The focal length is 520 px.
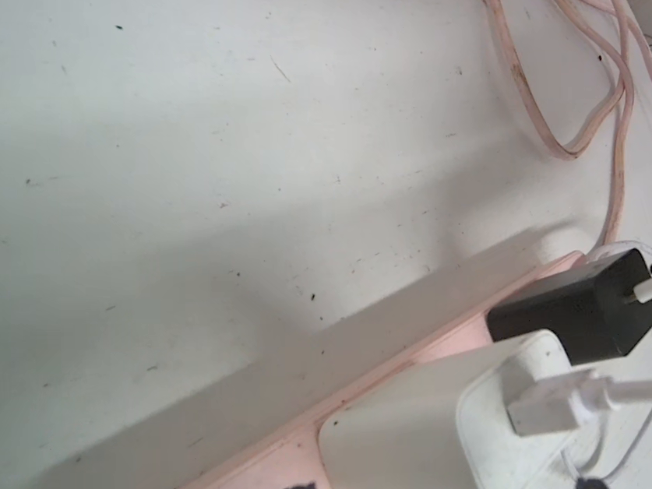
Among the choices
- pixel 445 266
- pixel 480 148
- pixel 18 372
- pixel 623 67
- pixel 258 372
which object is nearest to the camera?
pixel 18 372

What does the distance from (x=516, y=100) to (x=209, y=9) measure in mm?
195

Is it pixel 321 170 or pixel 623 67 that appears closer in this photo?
pixel 321 170

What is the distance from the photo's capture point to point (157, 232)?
18.3cm

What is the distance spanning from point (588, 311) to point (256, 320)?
113 millimetres

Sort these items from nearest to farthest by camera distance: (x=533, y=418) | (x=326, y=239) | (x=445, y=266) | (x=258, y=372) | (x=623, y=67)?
(x=533, y=418) < (x=258, y=372) < (x=326, y=239) < (x=445, y=266) < (x=623, y=67)

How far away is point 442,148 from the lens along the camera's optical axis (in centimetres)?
26.6

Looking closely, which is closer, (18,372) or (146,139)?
(18,372)

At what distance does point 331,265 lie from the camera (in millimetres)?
211

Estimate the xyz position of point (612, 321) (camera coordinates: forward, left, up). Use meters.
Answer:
(0.163, -0.097, -0.025)

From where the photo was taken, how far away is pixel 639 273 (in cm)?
18.0

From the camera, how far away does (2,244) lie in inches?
6.43

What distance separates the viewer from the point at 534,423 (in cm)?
11.1

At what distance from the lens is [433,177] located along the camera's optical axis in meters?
0.256

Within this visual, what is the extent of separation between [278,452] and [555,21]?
38.0 centimetres

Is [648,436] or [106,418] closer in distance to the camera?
[106,418]

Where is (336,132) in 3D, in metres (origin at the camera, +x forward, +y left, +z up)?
(0.233, -0.006, 0.046)

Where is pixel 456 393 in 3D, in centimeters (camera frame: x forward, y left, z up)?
(11.3, -2.9, -3.0)

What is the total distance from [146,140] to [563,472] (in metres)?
0.225

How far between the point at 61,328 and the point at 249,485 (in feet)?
0.213

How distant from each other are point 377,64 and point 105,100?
0.126 meters

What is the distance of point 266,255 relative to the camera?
0.654ft

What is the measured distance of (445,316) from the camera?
0.233 m
